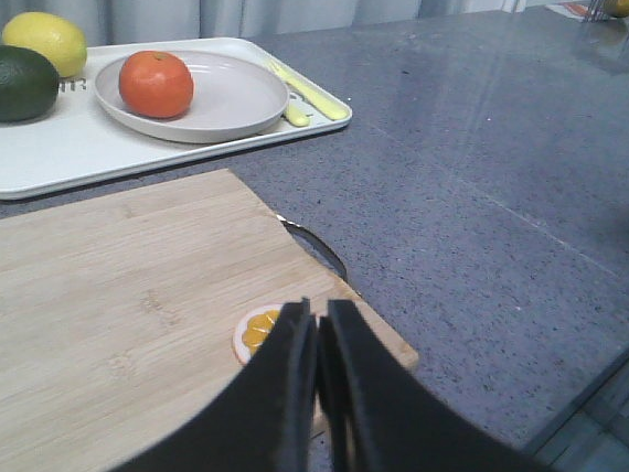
Need depth of the point at 121,29 from the camera. (Unit: centimeters) -> ~71.9 centimeters
Distance from the point at 181,349 to the point at 441,404, in centimeters? -> ~25.4 centimeters
Say the depth of the point at 130,444. (Unit: centimeters) -> ~26.4 centimeters
Could you tell me how far apart the point at 369,99 and the point at 516,33 really are, in centimeters? -> ~52.4 centimeters
If you stretched a string from the point at 121,29 straight to the point at 130,444, how long would it be, in centimeters? -> ~61.5 centimeters
Between the point at 441,404 and the point at 369,99, which is at greater depth? -> the point at 369,99
